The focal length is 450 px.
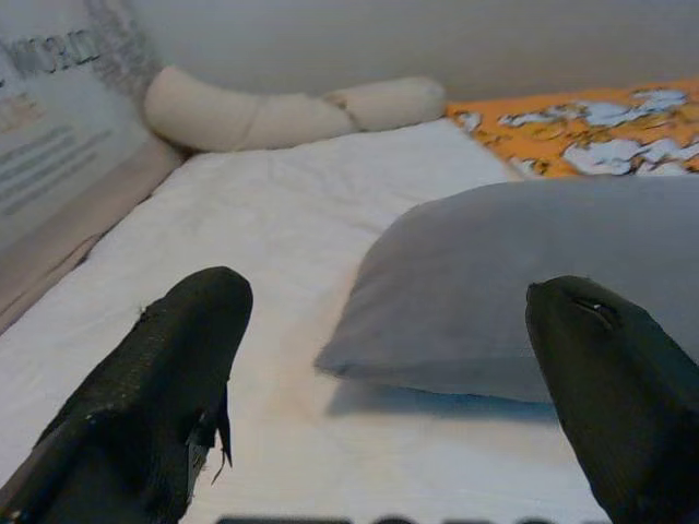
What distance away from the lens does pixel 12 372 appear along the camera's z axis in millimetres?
445

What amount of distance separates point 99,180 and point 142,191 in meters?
0.089

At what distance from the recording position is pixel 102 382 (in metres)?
0.060

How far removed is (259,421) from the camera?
35.3 centimetres

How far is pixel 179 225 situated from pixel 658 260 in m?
0.656

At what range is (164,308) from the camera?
0.078 meters

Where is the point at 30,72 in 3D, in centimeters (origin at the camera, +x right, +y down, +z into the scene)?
(-51.1, -30.0, 68.8)

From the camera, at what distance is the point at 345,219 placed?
669mm

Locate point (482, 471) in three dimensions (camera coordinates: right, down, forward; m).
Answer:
(0.084, 0.139, 0.297)

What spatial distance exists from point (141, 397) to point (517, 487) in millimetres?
289

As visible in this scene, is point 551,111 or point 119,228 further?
point 551,111

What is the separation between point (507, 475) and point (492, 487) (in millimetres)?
14

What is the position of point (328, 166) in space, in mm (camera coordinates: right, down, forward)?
(-55, -191, 876)

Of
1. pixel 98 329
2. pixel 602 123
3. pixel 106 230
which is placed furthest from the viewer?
pixel 602 123

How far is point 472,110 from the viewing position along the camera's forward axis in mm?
1070

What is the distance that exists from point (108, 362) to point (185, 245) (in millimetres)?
630

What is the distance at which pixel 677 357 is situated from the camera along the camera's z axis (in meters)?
0.067

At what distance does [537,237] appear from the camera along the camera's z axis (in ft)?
0.981

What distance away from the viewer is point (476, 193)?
362mm

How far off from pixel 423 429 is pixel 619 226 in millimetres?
196

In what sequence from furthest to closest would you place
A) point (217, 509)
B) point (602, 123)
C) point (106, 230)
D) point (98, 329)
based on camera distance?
point (602, 123) → point (106, 230) → point (98, 329) → point (217, 509)

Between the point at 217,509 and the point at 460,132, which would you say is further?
the point at 460,132

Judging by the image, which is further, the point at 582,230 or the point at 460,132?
the point at 460,132
